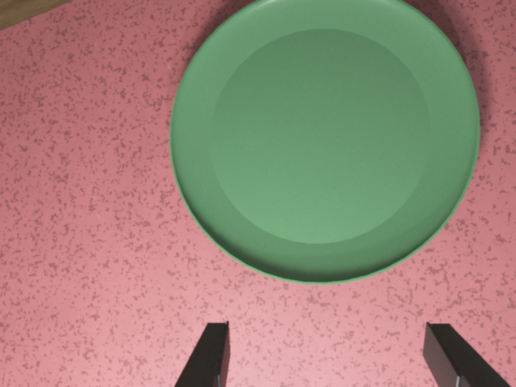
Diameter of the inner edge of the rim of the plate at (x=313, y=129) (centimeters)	22.0
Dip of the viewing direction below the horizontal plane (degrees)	78
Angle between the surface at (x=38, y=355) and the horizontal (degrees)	0
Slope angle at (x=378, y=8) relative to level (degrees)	28
